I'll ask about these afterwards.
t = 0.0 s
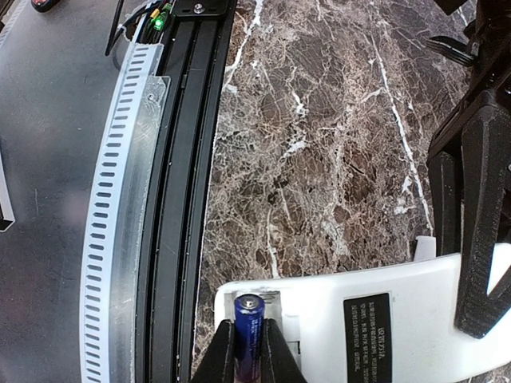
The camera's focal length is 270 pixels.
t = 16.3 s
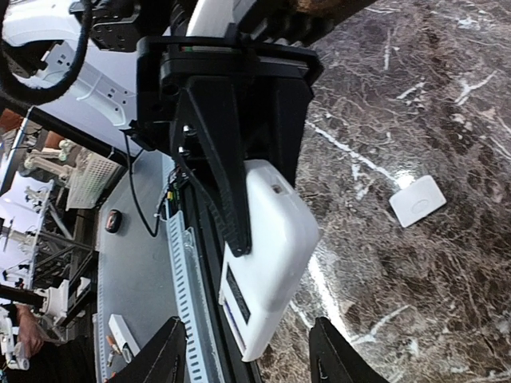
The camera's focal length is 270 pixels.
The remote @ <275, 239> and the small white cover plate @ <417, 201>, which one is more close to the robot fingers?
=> remote
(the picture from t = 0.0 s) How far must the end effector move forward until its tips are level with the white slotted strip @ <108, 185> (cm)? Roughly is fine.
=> 17
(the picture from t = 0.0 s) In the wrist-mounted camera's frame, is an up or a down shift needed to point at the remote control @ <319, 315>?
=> up
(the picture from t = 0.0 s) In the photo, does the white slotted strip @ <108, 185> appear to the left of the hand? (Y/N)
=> Y
